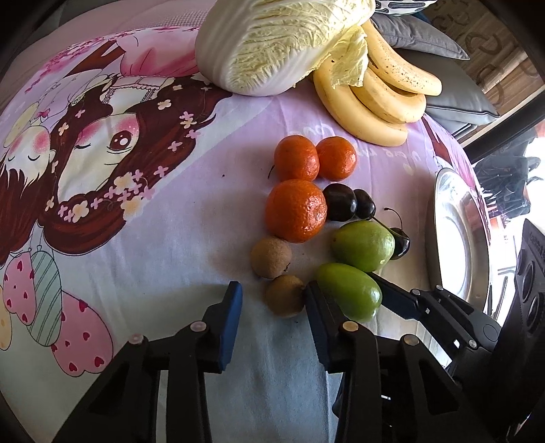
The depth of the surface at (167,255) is 118 mm.
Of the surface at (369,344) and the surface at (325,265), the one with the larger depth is the surface at (325,265).
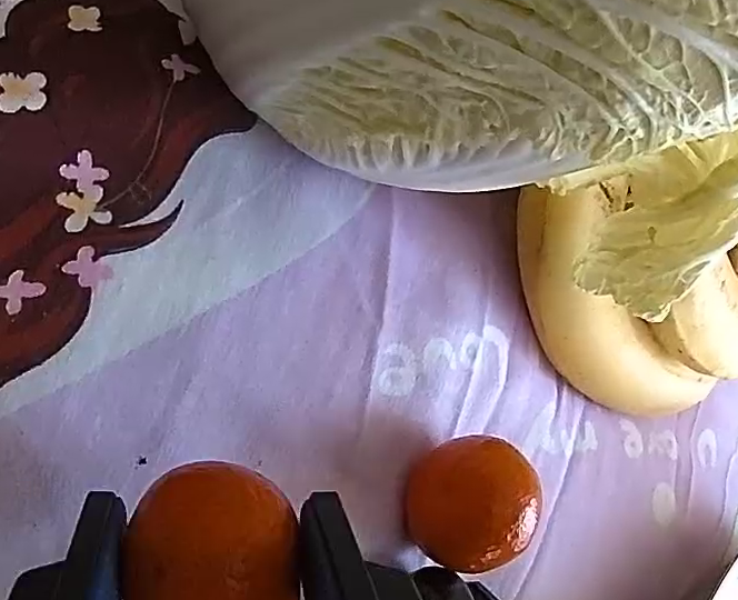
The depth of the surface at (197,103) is 173 mm.
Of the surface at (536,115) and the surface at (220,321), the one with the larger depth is the surface at (220,321).
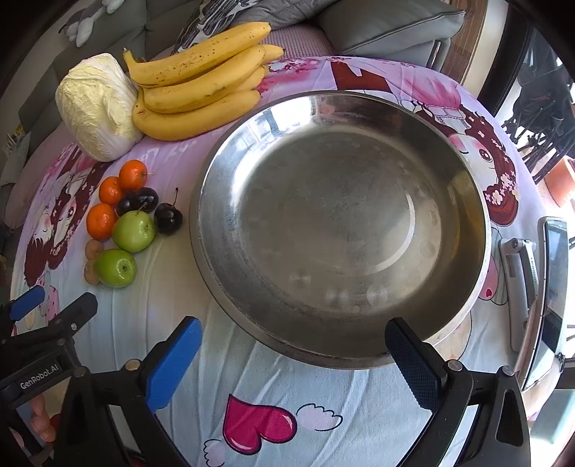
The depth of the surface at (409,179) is 174 mm.
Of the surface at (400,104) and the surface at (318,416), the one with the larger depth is the surface at (400,104).
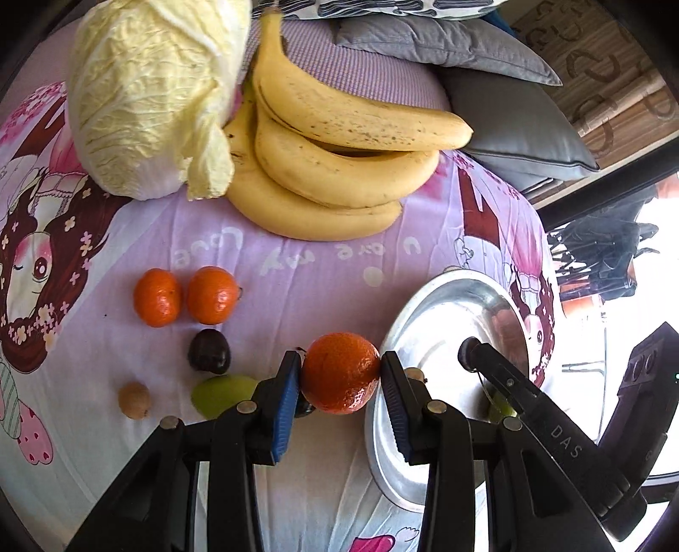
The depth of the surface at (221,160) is 104 mm.
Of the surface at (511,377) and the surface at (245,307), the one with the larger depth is the surface at (245,307).
